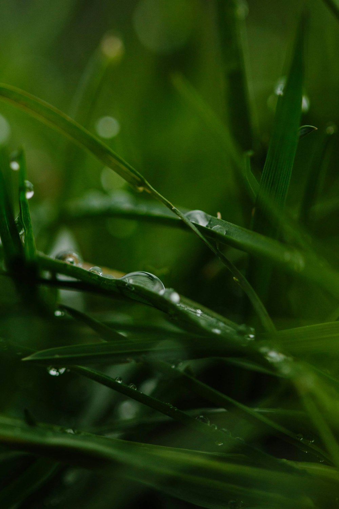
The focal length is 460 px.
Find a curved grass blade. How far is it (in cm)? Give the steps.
Location: (282, 146)
Opposite edges: (263, 233), (303, 21)
Size in pixels = √((303 − 263)² + (233 − 21)²) = 216 px
Actual size ≈ 2.6 cm
Distance = focal length × actual size / size in pixels = 460 × 2.6 / 216 = 5.5 cm
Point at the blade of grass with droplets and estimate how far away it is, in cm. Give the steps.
Location: (181, 418)
Opposite edges: (72, 367), (288, 468)
Size in pixels = √((288 − 72)² + (468 − 367)²) = 238 px
Actual size ≈ 2.5 cm
Distance = focal length × actual size / size in pixels = 460 × 2.5 / 238 = 4.8 cm
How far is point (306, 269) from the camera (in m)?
0.052
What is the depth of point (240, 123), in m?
0.074
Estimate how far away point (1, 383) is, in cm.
6.5
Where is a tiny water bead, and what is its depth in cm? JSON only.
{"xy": [144, 280], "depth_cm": 5.4}
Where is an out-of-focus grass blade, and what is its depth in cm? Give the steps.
Location: (131, 352)
Opposite edges: (24, 359), (239, 347)
Size in pixels = √((239 − 24)² + (359 − 347)²) = 215 px
Actual size ≈ 2.3 cm
Distance = focal length × actual size / size in pixels = 460 × 2.3 / 215 = 4.9 cm
